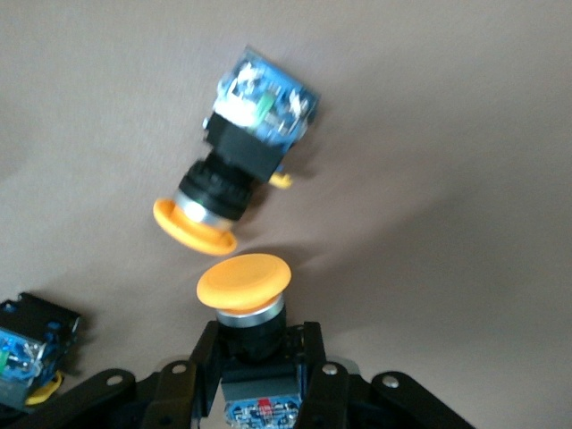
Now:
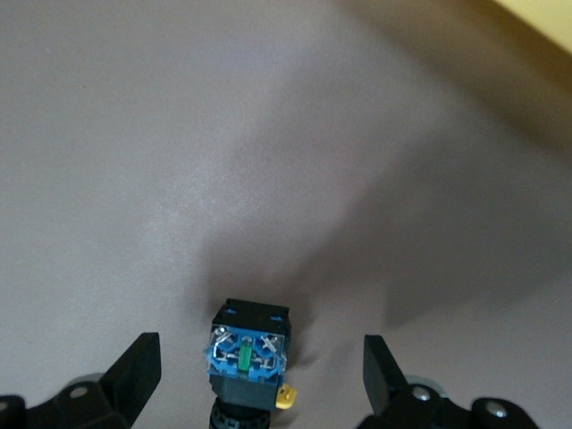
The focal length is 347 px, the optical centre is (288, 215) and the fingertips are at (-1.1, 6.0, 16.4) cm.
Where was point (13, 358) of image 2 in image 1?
out of view
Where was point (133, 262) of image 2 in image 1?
out of view
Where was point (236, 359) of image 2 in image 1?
[252, 106]
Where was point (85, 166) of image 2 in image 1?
out of view
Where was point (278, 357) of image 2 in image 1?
[298, 124]
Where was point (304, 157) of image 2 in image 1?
out of view
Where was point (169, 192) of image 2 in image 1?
out of view
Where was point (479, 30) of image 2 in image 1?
out of view
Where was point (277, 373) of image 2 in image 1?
[289, 142]
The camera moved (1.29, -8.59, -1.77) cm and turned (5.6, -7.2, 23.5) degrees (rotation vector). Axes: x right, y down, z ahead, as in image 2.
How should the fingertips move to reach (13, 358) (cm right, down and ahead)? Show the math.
Same point in image 1: out of view, so can't triangulate
Depth by eye ~ 19.3 cm
Right of the camera = (x - centre x) * depth / focal length = (13 - 288) * 19.3 / 347 = -15.3 cm
Down from the camera = (y - centre y) * depth / focal length = (358 - 215) * 19.3 / 347 = 8.0 cm
Offset = (right, down, depth) - fingertips = (-15.3, 8.0, 19.3) - (-1.1, 6.0, 16.4) = (-14.2, 2.0, 2.9) cm
Is that point where the fingertips would close? no
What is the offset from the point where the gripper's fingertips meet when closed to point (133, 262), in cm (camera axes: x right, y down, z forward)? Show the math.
Same point in image 1: out of view, so can't triangulate
Depth by eye ~ 17.9 cm
Right of the camera = (x - centre x) * depth / focal length = (133 - 288) * 17.9 / 347 = -8.0 cm
Down from the camera = (y - centre y) * depth / focal length = (262 - 215) * 17.9 / 347 = 2.4 cm
Offset = (right, down, depth) - fingertips = (-8.0, 2.4, 17.9) - (-1.1, 6.0, 16.4) = (-6.9, -3.6, 1.5) cm
Is that point where the fingertips would close? no
